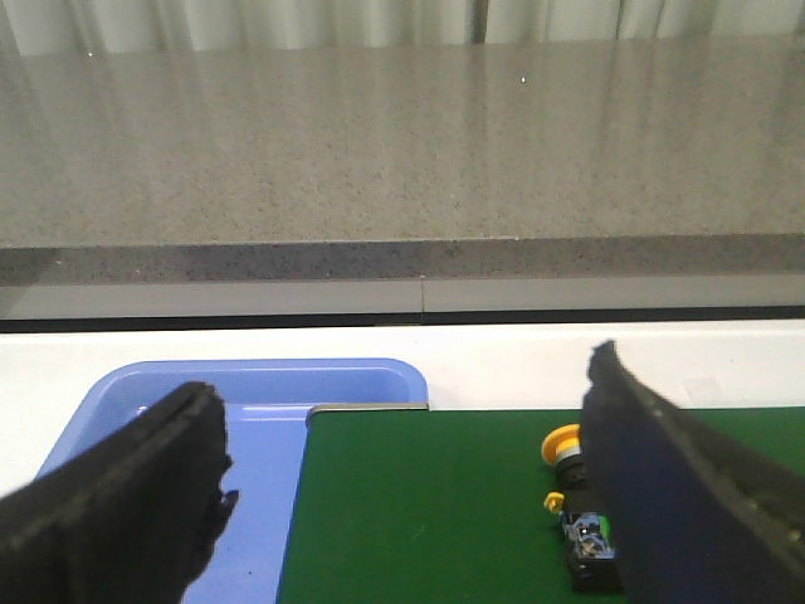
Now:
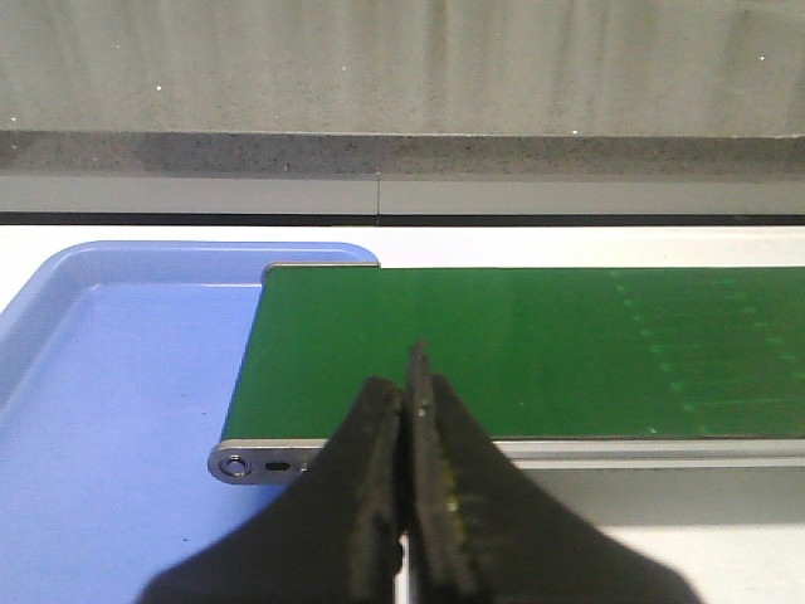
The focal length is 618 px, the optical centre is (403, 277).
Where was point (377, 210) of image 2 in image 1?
[422, 308]
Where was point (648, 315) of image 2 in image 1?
hidden
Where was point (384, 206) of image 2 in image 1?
[428, 305]
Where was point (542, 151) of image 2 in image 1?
[595, 251]
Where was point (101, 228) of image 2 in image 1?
[145, 334]
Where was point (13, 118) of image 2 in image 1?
[57, 233]
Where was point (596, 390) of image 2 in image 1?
hidden
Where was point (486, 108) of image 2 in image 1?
[533, 202]
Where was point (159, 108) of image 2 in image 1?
[200, 214]
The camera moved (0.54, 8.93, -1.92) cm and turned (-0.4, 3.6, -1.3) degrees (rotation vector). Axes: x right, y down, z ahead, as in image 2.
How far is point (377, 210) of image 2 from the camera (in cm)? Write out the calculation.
Match in image 1: (422, 308)
Lens distortion: small
With the camera's turn undone = (422, 308) rotated by (0.4, -3.6, 1.3) degrees = (383, 304)
Disparity in y = 304 - 210 = 94 px
Pixels from centre = 304 - 277 = 27 px
Depth = (focal length * move down - pixels from centre * move ahead) / disparity = (618 * 8.93 - 27 * (-1.92)) / 94 = (5518.74 - (-51.84)) / 94 = 5570.58 / 94 = 59.3 cm
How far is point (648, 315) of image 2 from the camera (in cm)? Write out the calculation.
Match in image 1: hidden, so can't triangulate
Estimated depth: about 38.6 cm
